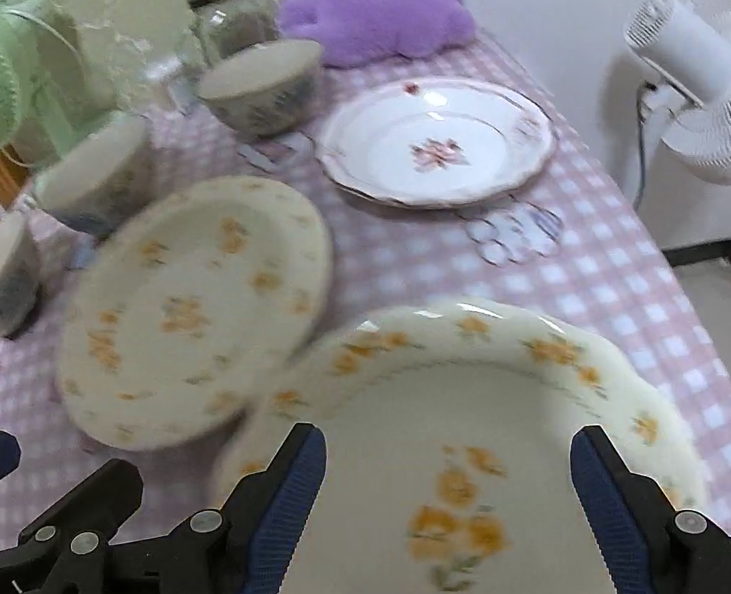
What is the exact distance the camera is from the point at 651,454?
0.16m

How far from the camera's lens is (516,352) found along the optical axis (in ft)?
0.67

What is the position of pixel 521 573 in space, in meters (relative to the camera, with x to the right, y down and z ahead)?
(0.063, 0.121, 0.158)

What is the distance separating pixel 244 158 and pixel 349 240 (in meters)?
0.17

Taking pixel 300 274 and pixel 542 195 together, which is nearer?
pixel 300 274

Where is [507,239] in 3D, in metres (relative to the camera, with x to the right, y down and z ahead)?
(0.091, -0.038, 0.276)

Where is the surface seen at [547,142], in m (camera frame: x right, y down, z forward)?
(0.125, -0.112, 0.284)

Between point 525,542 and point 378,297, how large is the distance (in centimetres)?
16.1

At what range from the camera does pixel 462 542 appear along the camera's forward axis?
0.566 feet

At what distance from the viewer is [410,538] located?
0.18 meters

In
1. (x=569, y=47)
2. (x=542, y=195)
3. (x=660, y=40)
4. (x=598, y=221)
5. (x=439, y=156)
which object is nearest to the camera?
(x=598, y=221)

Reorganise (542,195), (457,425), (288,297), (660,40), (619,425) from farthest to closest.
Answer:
(660,40) > (542,195) > (288,297) > (457,425) > (619,425)

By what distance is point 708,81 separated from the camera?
38.4cm

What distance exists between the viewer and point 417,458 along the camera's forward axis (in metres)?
0.20

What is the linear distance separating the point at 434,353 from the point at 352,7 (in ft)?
1.36

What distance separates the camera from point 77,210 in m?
0.31

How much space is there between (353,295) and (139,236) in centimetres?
17.8

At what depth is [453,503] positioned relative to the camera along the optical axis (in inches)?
7.22

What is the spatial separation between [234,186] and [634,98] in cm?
68.6

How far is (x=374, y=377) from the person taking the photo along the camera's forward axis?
215 mm

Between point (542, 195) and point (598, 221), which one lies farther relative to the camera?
point (542, 195)

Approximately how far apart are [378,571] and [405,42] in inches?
19.44

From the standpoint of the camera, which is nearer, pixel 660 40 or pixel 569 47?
pixel 660 40
